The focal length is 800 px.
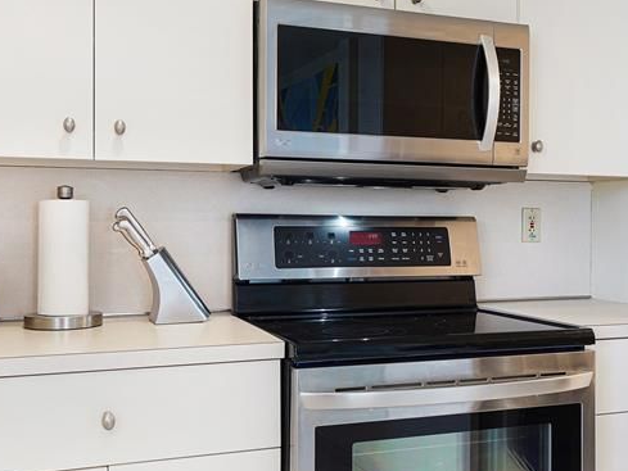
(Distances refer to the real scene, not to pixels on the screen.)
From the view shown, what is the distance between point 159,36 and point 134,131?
0.23 meters

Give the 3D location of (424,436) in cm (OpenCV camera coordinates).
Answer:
(24, 44, 177)

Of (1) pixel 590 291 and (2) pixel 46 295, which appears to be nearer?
(2) pixel 46 295

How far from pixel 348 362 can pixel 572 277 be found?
1.18 metres

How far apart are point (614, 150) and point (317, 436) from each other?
1.27m

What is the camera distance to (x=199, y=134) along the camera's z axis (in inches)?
76.4

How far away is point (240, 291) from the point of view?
2.18 metres

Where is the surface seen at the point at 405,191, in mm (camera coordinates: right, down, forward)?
(275, -131, 2402)

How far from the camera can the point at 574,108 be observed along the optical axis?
227cm

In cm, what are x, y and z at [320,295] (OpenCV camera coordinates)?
(2, 17, 223)

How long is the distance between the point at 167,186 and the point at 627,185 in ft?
4.61

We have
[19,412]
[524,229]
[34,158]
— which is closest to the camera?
[19,412]

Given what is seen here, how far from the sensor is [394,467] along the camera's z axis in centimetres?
176

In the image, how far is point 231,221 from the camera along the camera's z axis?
7.33 feet

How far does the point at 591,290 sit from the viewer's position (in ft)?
8.56

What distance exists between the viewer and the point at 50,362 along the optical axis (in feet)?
5.19

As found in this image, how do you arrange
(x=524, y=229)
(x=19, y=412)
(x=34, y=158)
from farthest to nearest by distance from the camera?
(x=524, y=229) > (x=34, y=158) > (x=19, y=412)

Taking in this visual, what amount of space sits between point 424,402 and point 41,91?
1.09 m

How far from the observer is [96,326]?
1.97m

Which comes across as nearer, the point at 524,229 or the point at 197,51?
the point at 197,51

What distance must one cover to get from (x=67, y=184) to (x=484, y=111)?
43.1 inches

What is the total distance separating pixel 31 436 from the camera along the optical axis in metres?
1.58
